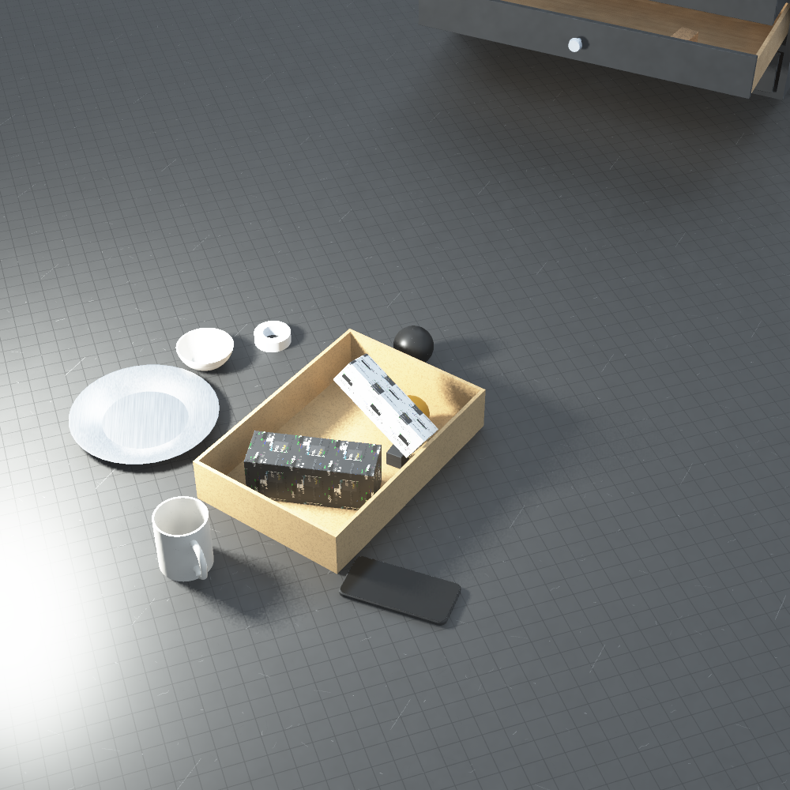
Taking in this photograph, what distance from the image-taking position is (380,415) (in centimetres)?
213.9

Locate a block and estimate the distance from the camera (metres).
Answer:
(396, 457), 2.190 metres

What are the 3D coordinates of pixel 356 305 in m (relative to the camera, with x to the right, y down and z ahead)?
(-0.066, -0.155, 2.514)

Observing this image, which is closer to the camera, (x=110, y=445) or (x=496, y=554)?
(x=496, y=554)

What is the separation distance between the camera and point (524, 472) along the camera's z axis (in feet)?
7.22

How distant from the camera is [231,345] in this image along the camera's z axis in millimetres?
2376

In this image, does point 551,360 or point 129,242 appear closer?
point 551,360

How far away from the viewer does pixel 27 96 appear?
305.6 cm

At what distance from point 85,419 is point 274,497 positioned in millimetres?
351

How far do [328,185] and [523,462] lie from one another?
837 millimetres

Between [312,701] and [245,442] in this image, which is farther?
[245,442]

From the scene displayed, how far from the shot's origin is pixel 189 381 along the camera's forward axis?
233.8cm

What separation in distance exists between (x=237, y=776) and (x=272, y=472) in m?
0.48

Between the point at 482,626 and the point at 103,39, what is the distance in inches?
73.05

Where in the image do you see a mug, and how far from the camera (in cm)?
(185, 549), 199.4 cm

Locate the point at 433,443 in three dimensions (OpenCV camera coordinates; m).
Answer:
(0.057, 0.072, 2.147)

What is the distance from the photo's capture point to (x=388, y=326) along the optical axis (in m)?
2.47

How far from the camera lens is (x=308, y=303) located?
2517 millimetres

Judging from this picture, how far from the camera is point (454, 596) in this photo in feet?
6.58
